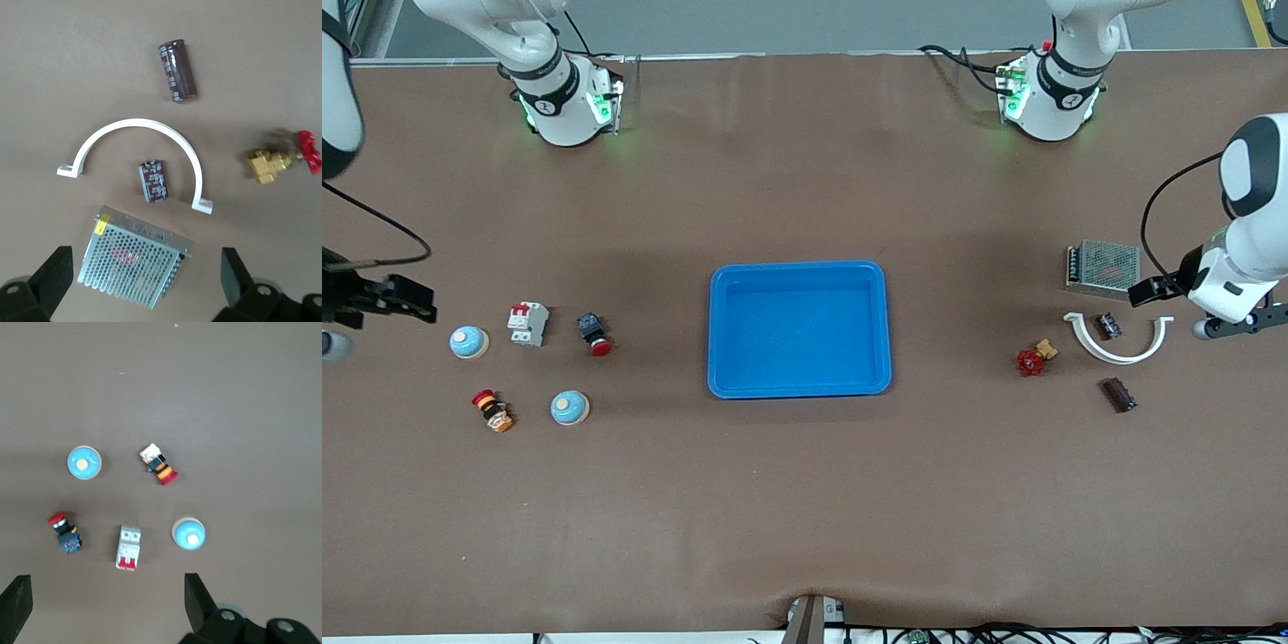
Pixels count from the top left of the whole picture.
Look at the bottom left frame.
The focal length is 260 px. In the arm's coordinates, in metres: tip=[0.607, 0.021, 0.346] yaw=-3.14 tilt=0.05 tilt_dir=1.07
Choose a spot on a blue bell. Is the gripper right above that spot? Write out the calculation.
Blue bell: at (188, 533)
Spot straight below the gripper: (121, 486)
Gap right in the image ≈ 0.126 m
Gap up in the image ≈ -0.087 m
Image right, in the arm's axes = (cos(yaw), sin(yaw)) = (cos(-3.14), sin(-3.14)) = (-1.000, -0.002)
Image up, in the arm's axes = (-sin(yaw), cos(yaw)) = (0.002, -1.000)
Move = gap right × image right + gap up × image up = 0.126 × (-1.000, -0.002) + (-0.087) × (0.002, -1.000) = (-0.126, 0.087) m
Target = tip + move = (0.607, 0.021) + (-0.126, 0.087) = (0.481, 0.108) m
Distance to move = √((-0.126)² + 0.087²) = 0.153 m
Lined up (within 0.02 m)? 0.153 ≥ 0.02, so no
